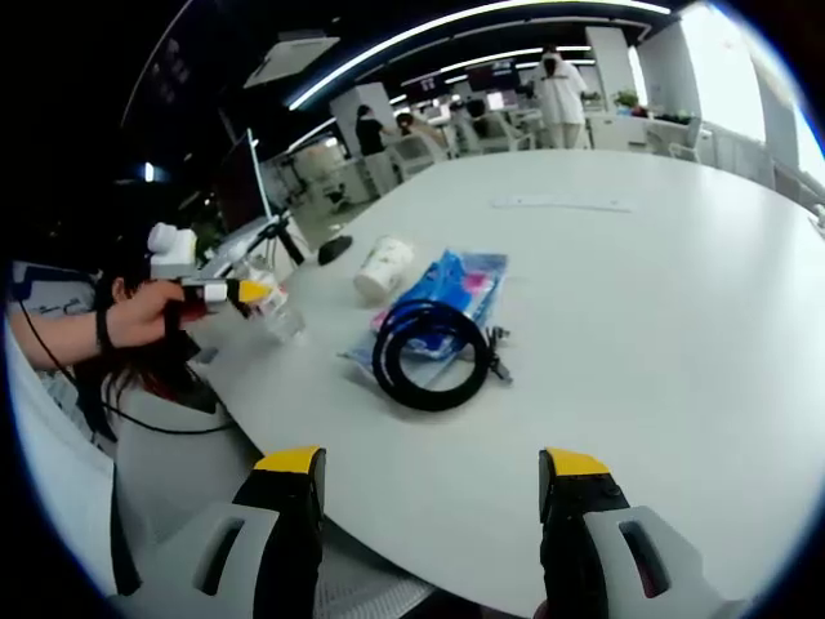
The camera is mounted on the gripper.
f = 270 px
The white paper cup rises 63 mm from the table.
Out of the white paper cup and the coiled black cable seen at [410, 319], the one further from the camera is the white paper cup.
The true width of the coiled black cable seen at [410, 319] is 116 mm.
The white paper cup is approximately 55 mm in width.
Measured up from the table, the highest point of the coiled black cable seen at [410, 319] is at 49 mm.
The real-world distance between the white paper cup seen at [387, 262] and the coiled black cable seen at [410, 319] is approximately 135 mm.
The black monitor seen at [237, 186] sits 525 mm from the camera.
